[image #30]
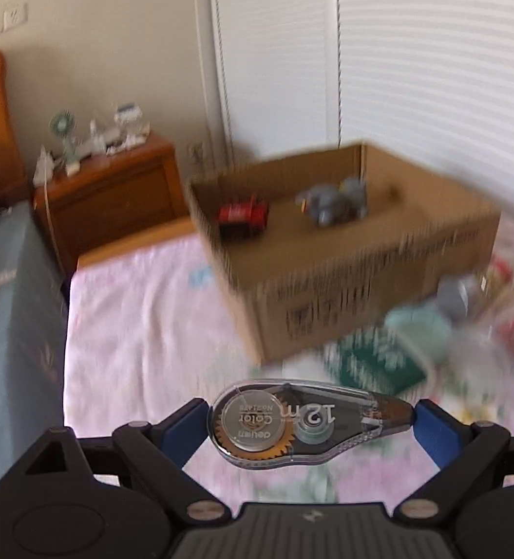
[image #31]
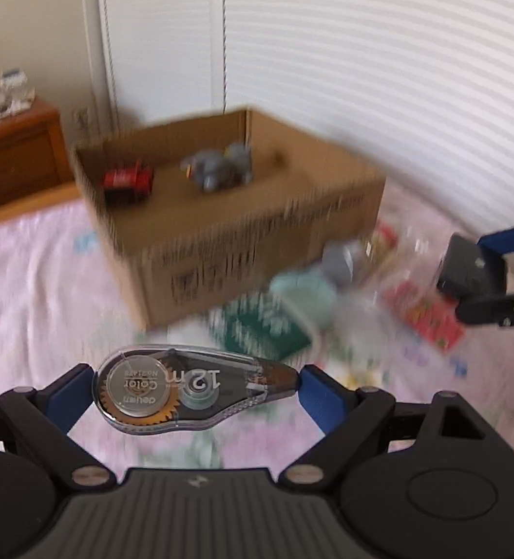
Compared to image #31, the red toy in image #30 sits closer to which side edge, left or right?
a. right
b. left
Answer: a
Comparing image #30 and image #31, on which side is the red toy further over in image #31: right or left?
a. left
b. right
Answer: a
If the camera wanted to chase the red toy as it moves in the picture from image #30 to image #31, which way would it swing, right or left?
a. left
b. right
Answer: a
